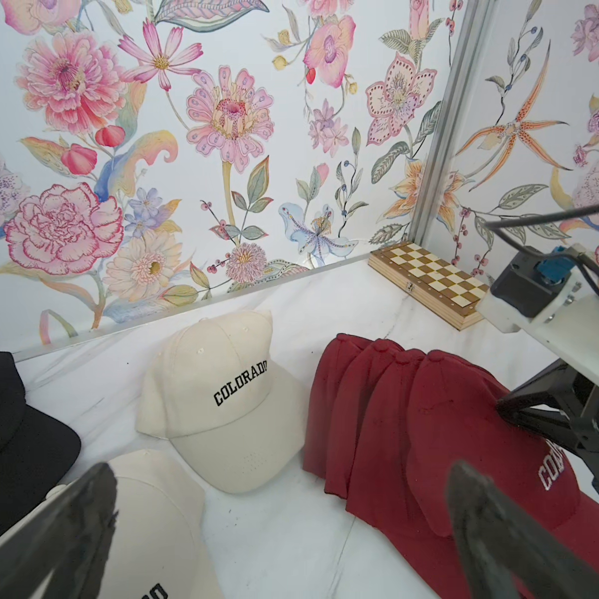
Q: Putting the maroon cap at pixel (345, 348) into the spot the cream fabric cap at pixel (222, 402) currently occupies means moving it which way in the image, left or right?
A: left
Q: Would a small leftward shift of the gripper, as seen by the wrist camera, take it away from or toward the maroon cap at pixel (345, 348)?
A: away from
